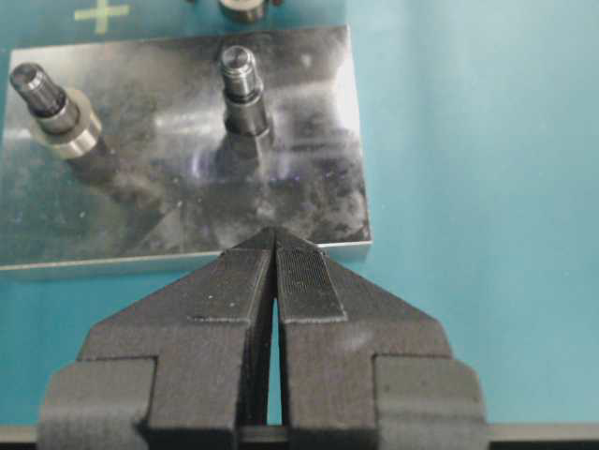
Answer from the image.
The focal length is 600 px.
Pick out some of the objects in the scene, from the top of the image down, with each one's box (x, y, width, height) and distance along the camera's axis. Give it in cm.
1. silver metal plate: [0, 27, 371, 250], 23.6 cm
2. metal shaft: [221, 45, 48, 91], 21.4 cm
3. metal shaft: [10, 63, 70, 72], 20.2 cm
4. metal ring: [31, 88, 71, 71], 22.3 cm

